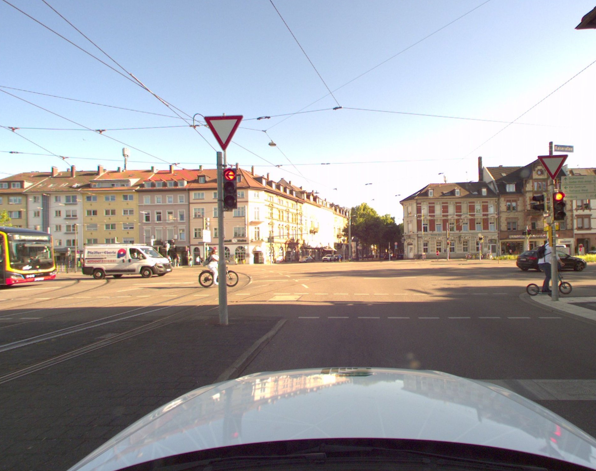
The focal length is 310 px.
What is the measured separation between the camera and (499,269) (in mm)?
19876

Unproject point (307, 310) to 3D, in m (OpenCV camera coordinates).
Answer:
(0.28, 1.89, 7.81)

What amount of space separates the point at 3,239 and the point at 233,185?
17.4 m

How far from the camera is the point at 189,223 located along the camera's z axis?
62.0m

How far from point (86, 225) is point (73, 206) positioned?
166 inches

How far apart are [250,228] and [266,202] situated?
6.25 metres

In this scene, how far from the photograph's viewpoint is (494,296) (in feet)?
29.7

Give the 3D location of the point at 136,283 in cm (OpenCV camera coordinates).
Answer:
(-833, 256, 1761)

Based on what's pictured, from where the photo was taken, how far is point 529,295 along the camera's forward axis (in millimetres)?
8954

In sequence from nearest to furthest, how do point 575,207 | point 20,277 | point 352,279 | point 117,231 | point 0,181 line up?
point 352,279 → point 20,277 → point 575,207 → point 117,231 → point 0,181

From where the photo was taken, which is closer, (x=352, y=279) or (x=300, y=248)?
(x=352, y=279)

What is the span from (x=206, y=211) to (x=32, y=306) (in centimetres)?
5233

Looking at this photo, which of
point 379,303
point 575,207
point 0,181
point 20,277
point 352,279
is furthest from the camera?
point 0,181

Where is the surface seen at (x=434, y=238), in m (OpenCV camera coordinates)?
(25.53, 0.46, 54.26)

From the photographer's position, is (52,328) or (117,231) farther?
(117,231)

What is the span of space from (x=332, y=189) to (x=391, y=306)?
506 inches

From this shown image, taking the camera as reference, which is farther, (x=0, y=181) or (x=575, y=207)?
(x=0, y=181)

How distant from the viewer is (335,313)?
7.34 metres

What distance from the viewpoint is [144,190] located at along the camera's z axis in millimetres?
63259

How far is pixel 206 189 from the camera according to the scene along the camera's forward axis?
61.8 m

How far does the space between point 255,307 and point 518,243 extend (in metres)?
60.4

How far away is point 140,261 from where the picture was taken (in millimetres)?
21812

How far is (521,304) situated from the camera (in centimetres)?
767
